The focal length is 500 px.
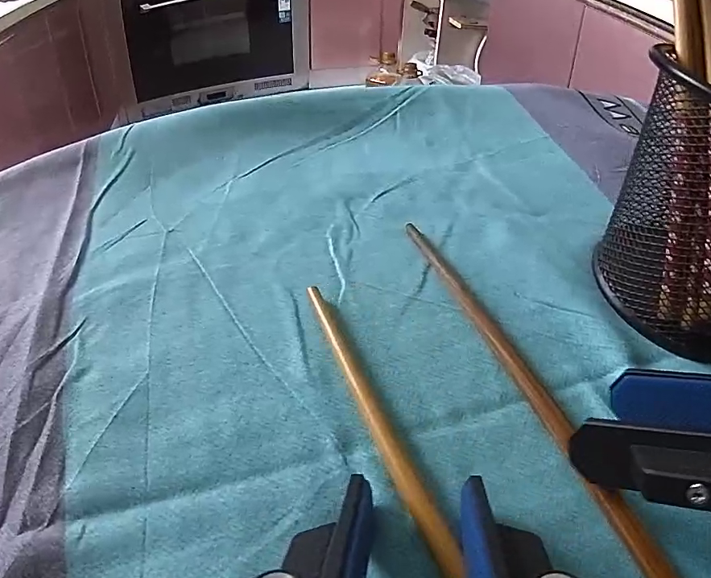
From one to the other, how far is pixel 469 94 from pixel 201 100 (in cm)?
214.2

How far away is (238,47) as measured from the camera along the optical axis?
200.3 centimetres

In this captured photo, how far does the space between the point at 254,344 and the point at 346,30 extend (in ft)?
7.404

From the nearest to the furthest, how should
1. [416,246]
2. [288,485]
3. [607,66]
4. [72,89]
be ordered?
[288,485], [416,246], [607,66], [72,89]

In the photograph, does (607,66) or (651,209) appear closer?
(651,209)

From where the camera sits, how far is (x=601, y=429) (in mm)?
104

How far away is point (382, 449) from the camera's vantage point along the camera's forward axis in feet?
0.411

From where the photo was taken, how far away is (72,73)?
1.442m

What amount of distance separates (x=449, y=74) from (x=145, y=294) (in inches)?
61.41

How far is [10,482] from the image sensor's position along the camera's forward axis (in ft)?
0.382

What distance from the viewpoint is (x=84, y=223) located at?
0.680ft

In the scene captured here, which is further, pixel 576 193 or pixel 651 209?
pixel 576 193

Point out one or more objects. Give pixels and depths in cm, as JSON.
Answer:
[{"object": "table", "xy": [168, 299], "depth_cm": 17.0}, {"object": "oven", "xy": [212, 25], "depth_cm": 189.2}]

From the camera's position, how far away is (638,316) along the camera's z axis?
155mm

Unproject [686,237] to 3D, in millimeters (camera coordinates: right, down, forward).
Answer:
(105, -21, 134)

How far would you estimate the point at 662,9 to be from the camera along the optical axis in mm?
566

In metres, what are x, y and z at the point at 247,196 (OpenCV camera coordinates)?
(-0.048, -0.042, 0.216)

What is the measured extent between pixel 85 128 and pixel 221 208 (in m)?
1.778
